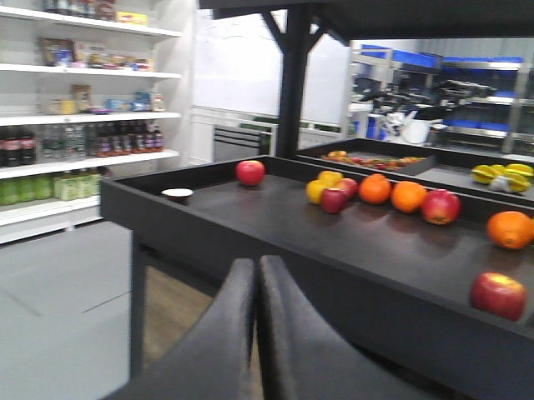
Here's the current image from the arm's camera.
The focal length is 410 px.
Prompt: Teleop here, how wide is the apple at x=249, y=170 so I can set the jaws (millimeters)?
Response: roughly 97 mm

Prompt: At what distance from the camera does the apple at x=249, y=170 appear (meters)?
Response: roughly 1.385 m

